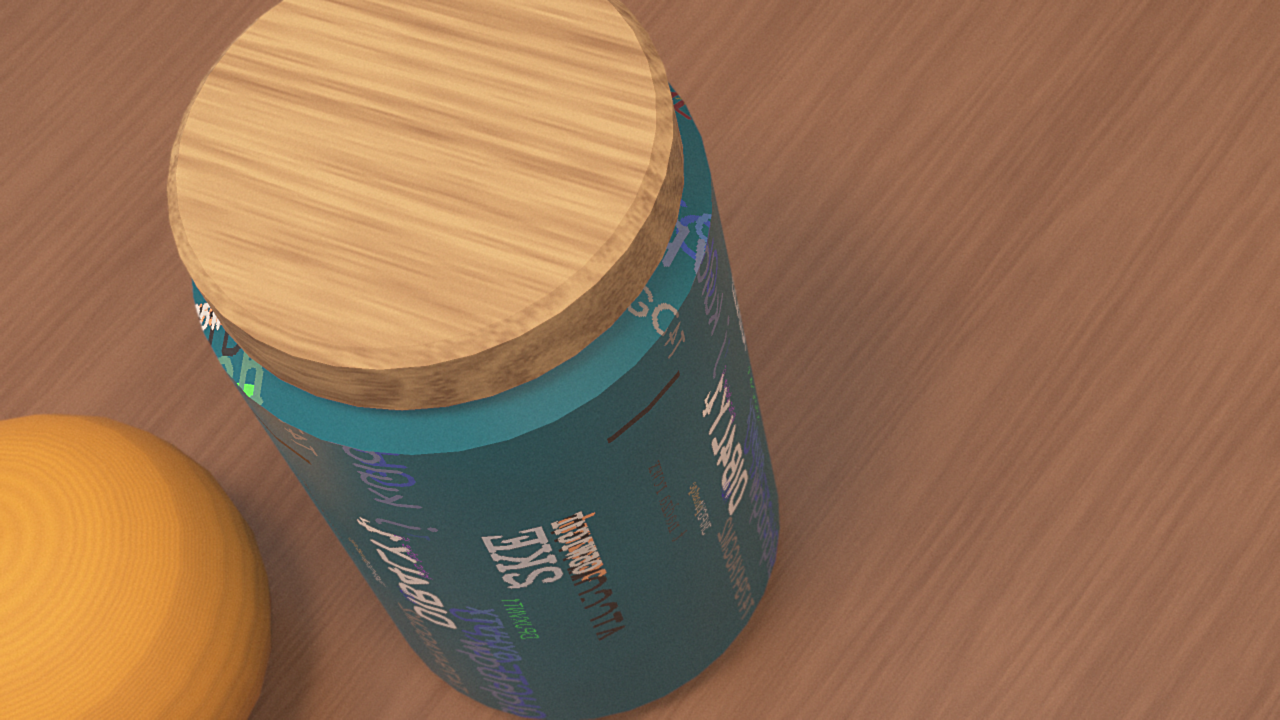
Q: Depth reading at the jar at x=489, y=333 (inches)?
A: Approximately 10.0in
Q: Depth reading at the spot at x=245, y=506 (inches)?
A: Approximately 15.7in
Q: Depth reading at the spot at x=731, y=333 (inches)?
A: Approximately 12.0in
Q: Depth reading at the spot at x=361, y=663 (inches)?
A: Approximately 14.9in
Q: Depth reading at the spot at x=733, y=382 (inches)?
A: Approximately 12.2in
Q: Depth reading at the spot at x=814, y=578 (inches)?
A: Approximately 14.7in
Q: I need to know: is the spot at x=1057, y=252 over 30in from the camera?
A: Nope
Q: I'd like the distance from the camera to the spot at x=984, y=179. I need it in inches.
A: Approximately 16.2in
